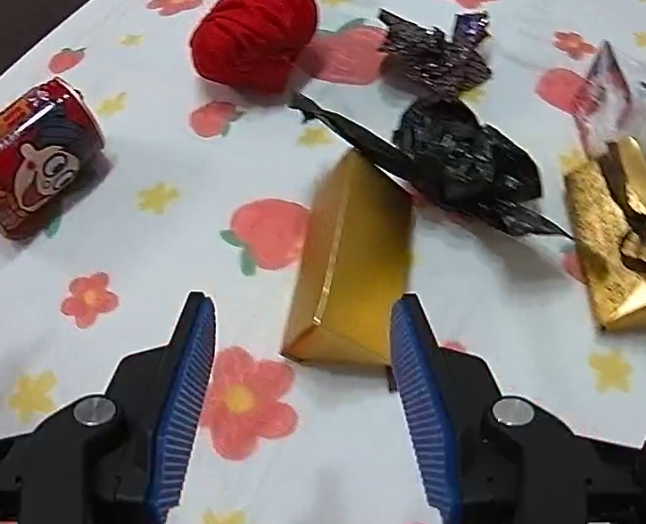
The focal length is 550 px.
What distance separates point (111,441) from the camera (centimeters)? approximately 7.7 centimeters
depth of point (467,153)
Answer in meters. approximately 0.265 meters
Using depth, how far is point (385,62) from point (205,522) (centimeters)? approximately 31.0 centimeters
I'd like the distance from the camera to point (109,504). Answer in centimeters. approximately 6.9 centimeters
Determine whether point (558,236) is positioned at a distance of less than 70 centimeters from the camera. yes
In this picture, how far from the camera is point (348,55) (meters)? approximately 0.372 meters
